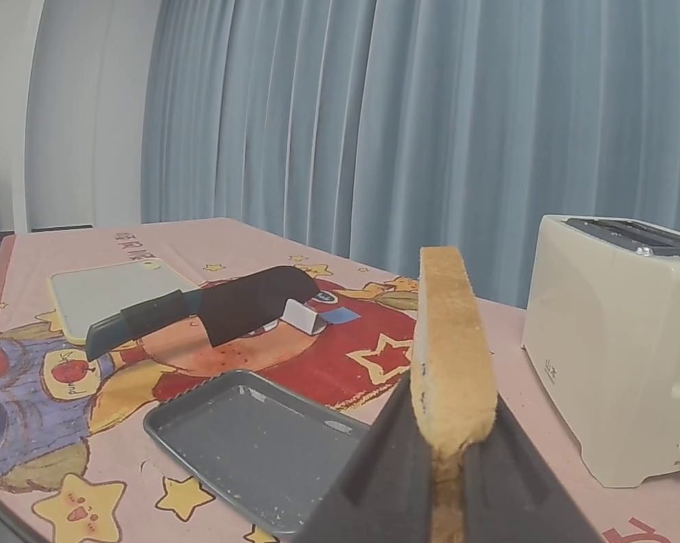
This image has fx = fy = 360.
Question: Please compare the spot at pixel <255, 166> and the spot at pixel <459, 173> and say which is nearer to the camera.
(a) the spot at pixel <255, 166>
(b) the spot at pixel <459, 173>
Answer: (b)

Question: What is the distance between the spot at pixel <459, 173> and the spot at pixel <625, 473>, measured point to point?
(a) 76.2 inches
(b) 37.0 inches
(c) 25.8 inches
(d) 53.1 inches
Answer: (b)

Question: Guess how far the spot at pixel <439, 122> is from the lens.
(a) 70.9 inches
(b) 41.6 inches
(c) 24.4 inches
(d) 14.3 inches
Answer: (b)

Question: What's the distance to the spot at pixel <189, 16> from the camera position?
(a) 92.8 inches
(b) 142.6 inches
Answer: (a)

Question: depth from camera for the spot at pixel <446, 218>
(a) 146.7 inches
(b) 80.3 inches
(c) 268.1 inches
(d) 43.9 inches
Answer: (d)

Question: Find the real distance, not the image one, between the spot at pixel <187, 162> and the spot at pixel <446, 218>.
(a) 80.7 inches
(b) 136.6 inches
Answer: (a)

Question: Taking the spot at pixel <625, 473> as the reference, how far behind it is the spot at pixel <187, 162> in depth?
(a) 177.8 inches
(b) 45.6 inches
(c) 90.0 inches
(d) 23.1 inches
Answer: (c)

